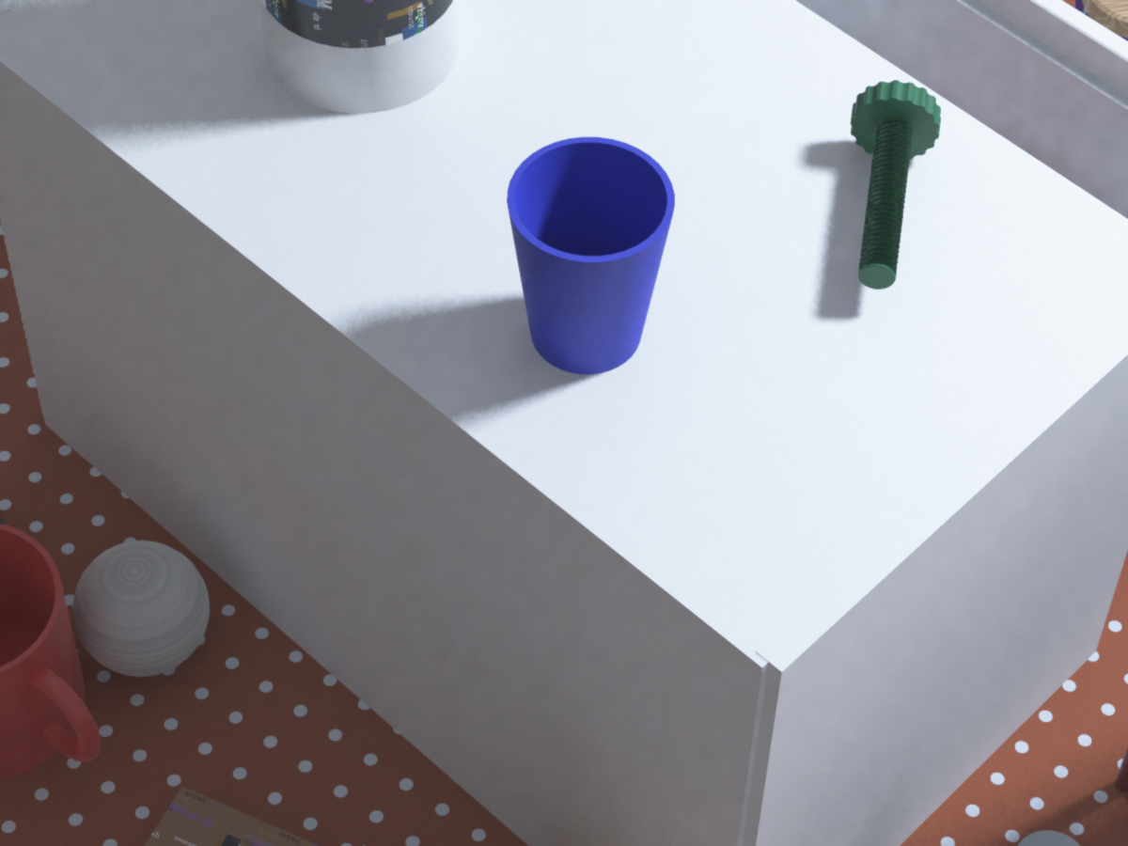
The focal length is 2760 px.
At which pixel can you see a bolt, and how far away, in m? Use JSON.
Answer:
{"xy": [893, 141], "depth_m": 1.168}

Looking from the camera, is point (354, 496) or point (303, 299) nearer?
point (303, 299)

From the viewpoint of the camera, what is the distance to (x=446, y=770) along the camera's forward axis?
52.79 inches

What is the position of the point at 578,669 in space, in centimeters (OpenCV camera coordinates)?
(0.6, 10.4, 115.9)

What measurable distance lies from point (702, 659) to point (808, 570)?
5.4cm

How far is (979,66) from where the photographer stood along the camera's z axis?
1532 mm

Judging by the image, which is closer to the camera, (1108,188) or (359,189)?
(359,189)

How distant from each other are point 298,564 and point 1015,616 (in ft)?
1.119

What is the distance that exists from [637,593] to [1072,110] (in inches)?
21.33

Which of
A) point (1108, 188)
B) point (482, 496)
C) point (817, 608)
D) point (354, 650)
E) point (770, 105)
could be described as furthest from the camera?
point (1108, 188)

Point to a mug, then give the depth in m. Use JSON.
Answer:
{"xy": [40, 669], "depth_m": 1.283}

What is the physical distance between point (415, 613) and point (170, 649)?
15.2 centimetres

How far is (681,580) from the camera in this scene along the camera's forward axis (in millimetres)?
1061

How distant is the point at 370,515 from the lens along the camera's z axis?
1223 millimetres

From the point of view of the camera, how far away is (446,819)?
1.328 meters

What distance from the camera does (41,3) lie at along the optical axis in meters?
1.246

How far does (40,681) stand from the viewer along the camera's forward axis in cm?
128.0

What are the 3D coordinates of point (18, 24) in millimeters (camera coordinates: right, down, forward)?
(-245, -179, 1238)

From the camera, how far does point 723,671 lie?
106.3 centimetres
